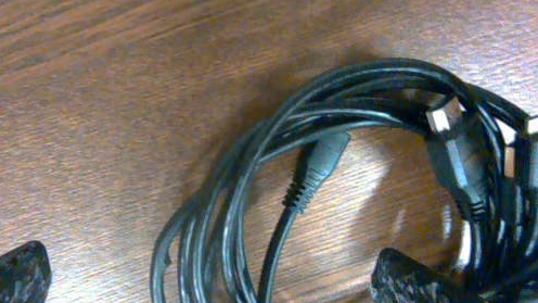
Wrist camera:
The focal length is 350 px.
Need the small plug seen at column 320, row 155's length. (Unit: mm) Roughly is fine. approx. 34mm
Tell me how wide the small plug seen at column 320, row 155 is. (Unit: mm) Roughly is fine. approx. 14mm
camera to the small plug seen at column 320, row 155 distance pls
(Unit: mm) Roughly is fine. approx. 143mm
